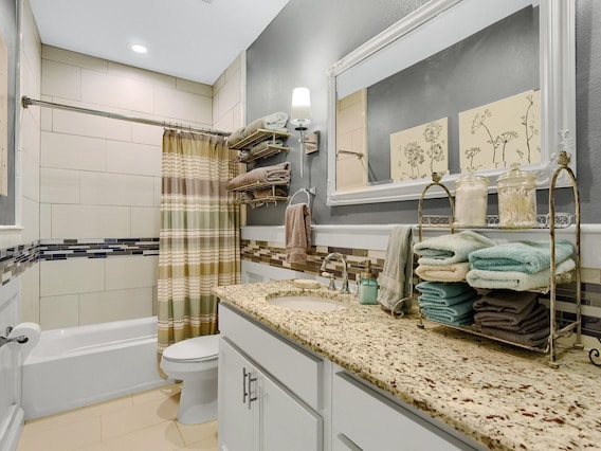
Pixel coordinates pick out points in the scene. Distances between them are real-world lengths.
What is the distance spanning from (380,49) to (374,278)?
1.00 meters

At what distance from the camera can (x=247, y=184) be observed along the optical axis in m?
2.17

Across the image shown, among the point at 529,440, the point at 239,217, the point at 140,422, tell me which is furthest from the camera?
the point at 239,217

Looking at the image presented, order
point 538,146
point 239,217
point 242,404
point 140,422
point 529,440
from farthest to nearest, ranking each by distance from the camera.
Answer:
point 239,217, point 140,422, point 242,404, point 538,146, point 529,440

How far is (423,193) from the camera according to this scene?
108 cm

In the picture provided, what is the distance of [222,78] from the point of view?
116 inches

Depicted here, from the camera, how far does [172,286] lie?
235cm

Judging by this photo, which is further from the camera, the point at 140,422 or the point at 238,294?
the point at 140,422

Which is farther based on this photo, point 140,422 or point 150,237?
point 150,237

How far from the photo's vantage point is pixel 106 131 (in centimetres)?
267

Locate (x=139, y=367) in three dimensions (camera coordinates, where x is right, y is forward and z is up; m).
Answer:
(-1.17, 2.32, -1.03)

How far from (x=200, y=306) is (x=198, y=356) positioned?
54 cm

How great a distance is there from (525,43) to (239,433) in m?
1.72

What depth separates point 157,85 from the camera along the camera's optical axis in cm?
290

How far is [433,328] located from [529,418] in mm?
472

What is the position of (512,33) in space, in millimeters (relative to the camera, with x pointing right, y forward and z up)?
(651, 1007, 589)

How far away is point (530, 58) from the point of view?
96 cm

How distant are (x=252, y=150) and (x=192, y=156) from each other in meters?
0.54

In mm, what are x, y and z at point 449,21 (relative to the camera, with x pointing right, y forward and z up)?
(538, 1185, 738)

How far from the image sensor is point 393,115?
1.39 m

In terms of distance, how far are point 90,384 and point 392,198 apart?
7.51 feet

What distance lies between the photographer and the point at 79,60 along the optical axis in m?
2.58

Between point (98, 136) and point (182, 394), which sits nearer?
point (182, 394)
